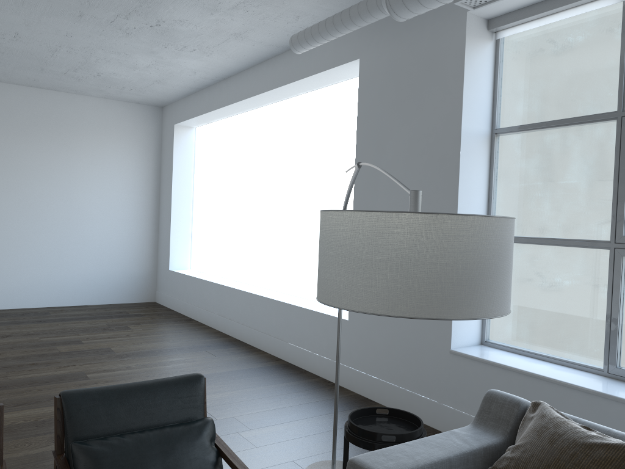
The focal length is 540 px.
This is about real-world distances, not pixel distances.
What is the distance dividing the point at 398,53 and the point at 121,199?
5806 mm

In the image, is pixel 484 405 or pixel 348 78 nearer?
pixel 484 405

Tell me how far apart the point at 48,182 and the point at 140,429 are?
6.73 metres

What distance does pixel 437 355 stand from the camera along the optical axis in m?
3.88

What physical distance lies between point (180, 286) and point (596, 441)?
6852 mm

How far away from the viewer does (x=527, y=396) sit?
3281 mm

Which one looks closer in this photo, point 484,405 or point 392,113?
point 484,405

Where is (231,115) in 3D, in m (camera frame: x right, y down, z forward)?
(-1.13, -1.65, 7.50)

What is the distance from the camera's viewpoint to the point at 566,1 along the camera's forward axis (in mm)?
3367

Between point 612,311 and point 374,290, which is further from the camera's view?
point 612,311

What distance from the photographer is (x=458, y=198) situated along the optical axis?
3.76m

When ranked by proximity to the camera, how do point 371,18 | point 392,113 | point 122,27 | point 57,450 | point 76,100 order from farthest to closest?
point 76,100 → point 122,27 → point 392,113 → point 371,18 → point 57,450

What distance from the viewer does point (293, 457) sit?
3.30 m

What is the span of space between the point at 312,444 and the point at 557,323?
40.8 ft

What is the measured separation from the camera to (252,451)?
336cm

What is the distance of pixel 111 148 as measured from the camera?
335 inches

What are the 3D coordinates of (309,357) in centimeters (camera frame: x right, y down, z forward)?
(-3, 118, 520)

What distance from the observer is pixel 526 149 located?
14711 mm

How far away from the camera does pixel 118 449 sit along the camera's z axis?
214 centimetres

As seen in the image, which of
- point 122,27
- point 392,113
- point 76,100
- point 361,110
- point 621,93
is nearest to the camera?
point 621,93

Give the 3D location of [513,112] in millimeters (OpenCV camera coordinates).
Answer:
(5522, -3343, 14862)

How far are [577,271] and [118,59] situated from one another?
12768mm

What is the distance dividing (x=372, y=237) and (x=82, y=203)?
814 cm
